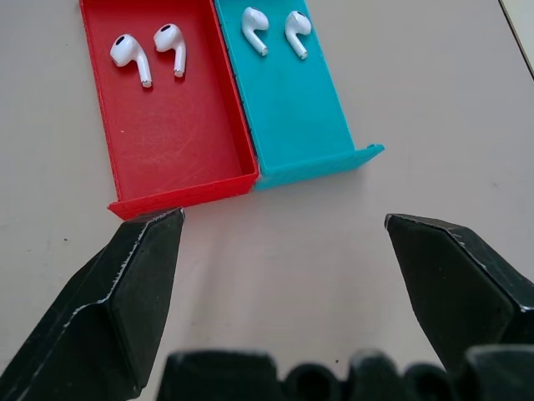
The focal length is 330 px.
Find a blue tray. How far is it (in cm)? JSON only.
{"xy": [299, 129], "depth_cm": 20.8}
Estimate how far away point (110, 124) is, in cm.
18.3
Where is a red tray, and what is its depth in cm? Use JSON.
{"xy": [180, 148], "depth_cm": 18.8}
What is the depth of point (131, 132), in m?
0.184
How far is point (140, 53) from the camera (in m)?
0.192
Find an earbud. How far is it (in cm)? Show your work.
Location: (168, 38)
Edge pixels: (160, 29), (185, 63)
Size in the image = sqrt((185 - 160)^2 + (63 - 29)^2) = 42 px
Actual size ≈ 2.4 cm
Depth = focal length * actual size / size in the image = 330 * 2.4 / 42 = 18.9 cm
